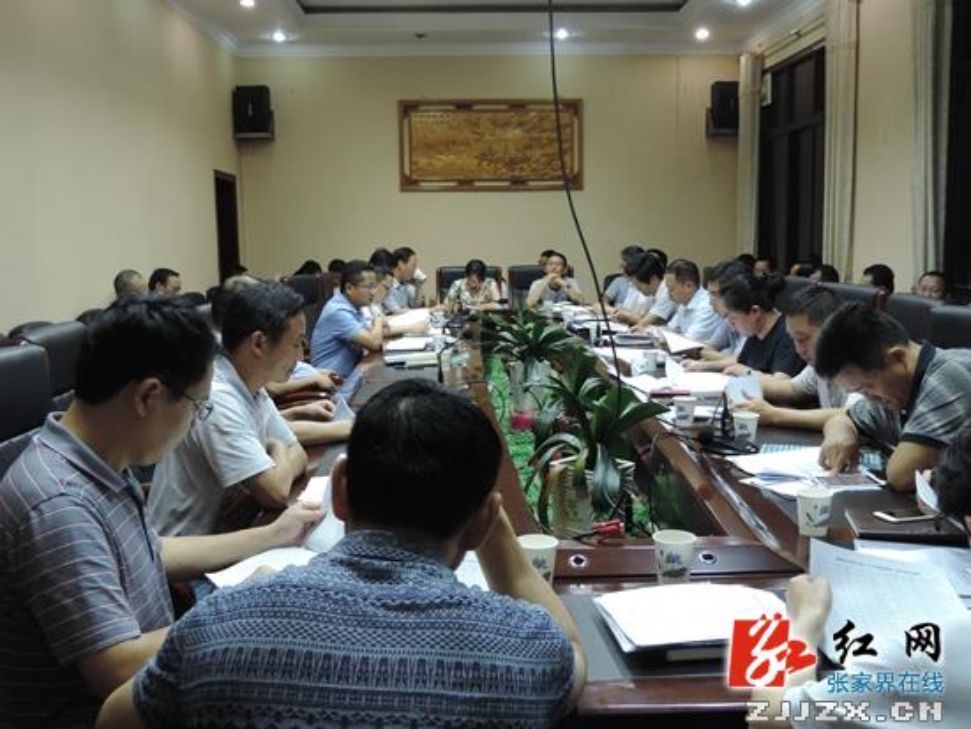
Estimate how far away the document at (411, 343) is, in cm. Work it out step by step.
Opposite edges: (384, 344), (432, 342)
Real size ≈ 26.0 cm
Size in pixels = √((432 - 384)² + (344 - 342)²) = 48 px
Focal length ≈ 980 px
Distance = focal length · real size / size in pixels = 980 · 26.0 / 48 = 530.8 cm
